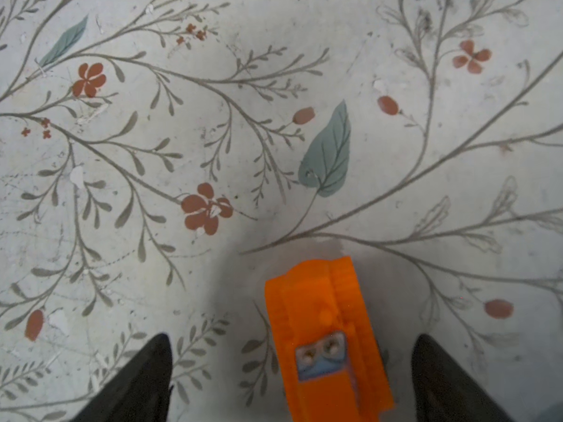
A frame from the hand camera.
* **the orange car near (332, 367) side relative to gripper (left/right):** right
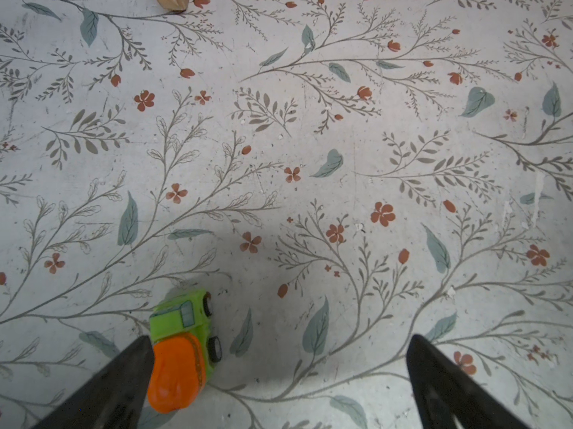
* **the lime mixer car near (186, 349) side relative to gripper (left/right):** left
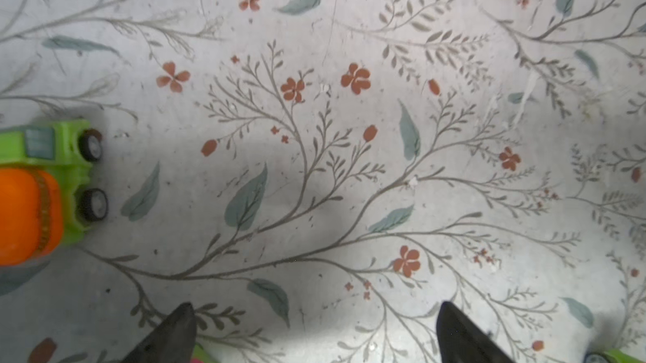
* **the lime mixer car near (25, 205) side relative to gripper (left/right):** left
